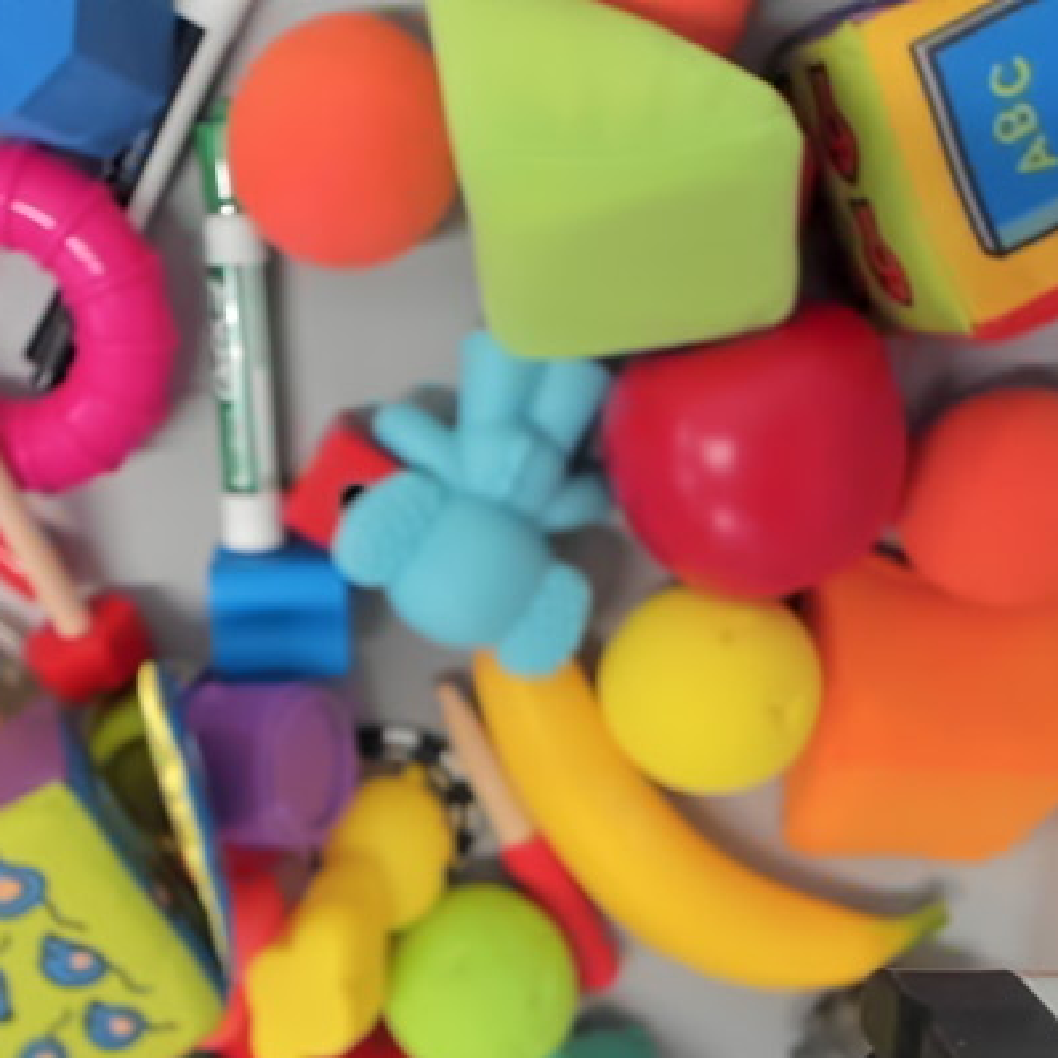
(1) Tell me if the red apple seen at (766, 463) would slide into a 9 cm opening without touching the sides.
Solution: yes
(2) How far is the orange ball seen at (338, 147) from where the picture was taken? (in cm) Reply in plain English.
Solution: Around 33.0 cm.
